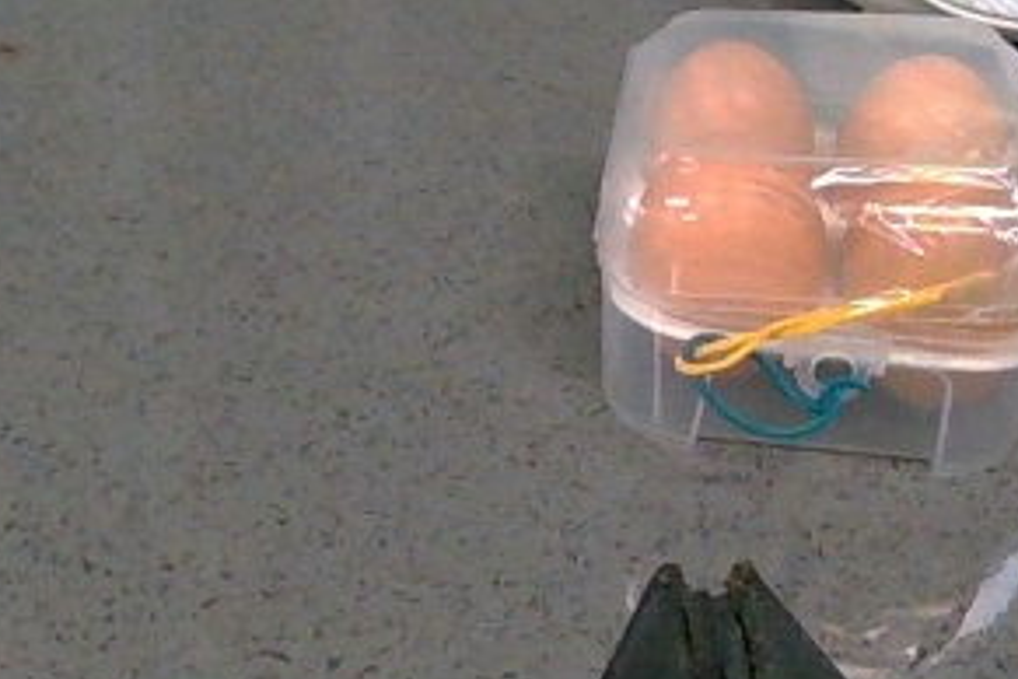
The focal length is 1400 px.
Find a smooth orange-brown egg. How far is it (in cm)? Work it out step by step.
Location: (725, 236)
Edges: (631, 243), (823, 243)
Apparent span = 823 - 631 = 192 px
Actual span ≈ 4.0 cm
Distance from the camera = focal length * actual span / apparent span = 1400 * 4.0 / 192 = 29.2 cm
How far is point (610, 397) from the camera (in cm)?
31.9
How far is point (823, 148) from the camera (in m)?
0.319
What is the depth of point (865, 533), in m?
0.290
